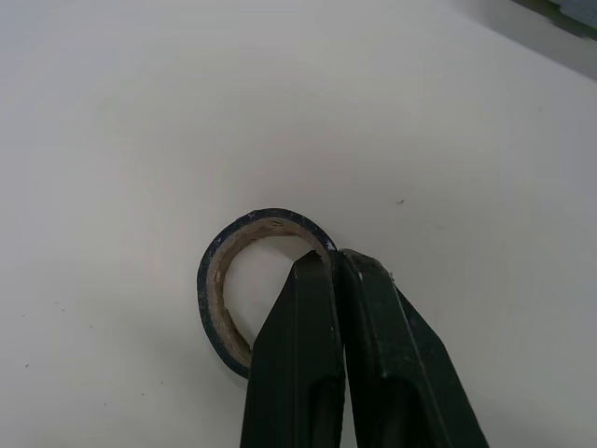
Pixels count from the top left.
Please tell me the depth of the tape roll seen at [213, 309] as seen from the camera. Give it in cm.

It's roughly 9.2 centimetres from the lens.

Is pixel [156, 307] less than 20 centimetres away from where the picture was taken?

Yes

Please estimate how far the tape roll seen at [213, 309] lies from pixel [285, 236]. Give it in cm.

approx 2.9 centimetres

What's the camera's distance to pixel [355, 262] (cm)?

The depth is 8.3 centimetres.

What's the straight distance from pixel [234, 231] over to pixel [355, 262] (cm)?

It's about 3.6 centimetres.

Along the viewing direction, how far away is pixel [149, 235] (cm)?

Looks like 11.1 centimetres.

